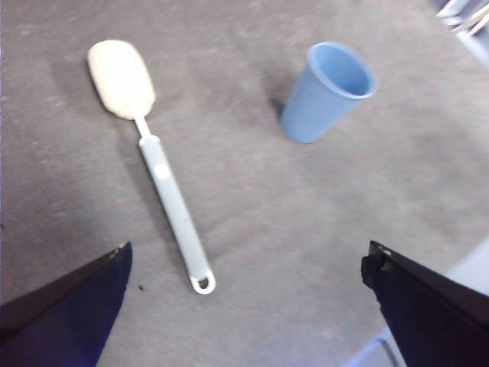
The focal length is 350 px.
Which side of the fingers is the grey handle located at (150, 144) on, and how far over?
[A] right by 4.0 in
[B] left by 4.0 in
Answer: [B] left by 4.0 in
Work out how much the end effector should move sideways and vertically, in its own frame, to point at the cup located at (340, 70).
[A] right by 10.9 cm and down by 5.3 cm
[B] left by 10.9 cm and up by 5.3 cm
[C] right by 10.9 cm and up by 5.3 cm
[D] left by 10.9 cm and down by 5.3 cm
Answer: [C] right by 10.9 cm and up by 5.3 cm
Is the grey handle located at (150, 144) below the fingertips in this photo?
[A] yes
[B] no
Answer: [B] no
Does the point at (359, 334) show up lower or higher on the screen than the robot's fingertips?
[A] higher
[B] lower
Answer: [B] lower
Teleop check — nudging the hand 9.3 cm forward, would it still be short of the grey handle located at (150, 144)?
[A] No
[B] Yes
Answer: [B] Yes
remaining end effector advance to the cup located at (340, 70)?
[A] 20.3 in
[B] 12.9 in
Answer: [B] 12.9 in
